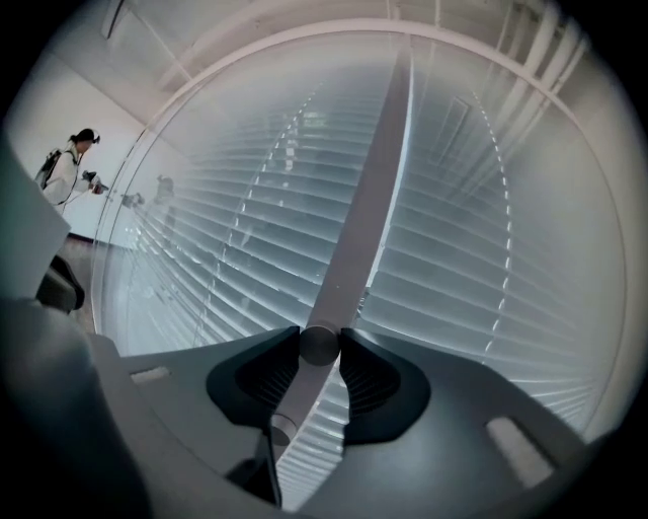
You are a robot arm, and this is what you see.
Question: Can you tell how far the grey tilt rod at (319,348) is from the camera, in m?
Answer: approximately 0.100 meters

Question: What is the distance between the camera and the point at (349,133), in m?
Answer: approximately 0.195 meters

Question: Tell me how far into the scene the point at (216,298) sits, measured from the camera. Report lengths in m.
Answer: approximately 0.194 meters

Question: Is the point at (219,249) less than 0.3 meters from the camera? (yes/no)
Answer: yes

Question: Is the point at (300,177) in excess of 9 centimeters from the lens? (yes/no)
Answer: yes

